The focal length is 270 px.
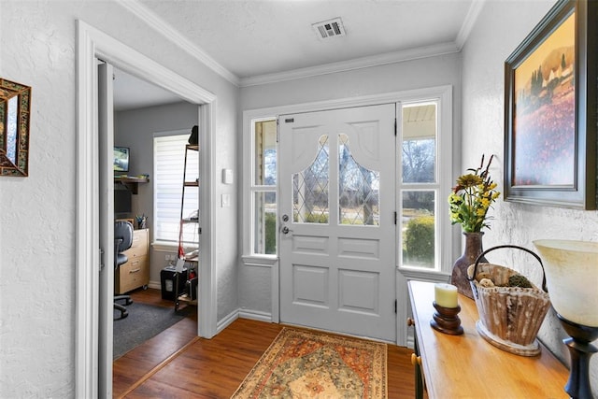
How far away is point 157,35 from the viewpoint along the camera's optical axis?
1876mm

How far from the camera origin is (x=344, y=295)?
8.18 feet

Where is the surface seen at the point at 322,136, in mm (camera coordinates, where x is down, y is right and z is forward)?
(-584, 222, 2545)

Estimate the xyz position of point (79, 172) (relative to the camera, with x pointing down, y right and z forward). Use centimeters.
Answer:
(-14, -112, 139)

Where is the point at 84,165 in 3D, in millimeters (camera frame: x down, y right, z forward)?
(-175, -1112, 1415)

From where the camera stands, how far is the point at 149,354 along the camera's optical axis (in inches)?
86.4

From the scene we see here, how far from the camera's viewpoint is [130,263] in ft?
11.4

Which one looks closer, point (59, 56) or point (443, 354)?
point (443, 354)

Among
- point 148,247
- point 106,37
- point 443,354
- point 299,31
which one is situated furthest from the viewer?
point 148,247

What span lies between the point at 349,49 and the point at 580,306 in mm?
2210

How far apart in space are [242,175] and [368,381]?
206 centimetres

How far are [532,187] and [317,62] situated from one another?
78.1 inches

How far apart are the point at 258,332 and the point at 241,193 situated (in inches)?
52.7

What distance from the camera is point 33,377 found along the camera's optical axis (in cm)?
124

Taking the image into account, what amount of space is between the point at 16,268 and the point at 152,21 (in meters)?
1.62

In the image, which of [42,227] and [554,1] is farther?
[42,227]

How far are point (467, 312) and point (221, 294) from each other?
2109 millimetres

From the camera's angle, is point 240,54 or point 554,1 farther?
point 240,54

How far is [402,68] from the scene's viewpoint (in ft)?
7.56

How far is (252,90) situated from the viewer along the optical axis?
9.13ft

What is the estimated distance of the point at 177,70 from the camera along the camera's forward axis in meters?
2.06

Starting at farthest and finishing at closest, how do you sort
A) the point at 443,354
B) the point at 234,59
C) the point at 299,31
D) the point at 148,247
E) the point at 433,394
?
the point at 148,247
the point at 234,59
the point at 299,31
the point at 443,354
the point at 433,394

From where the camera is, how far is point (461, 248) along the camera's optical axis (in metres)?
2.15
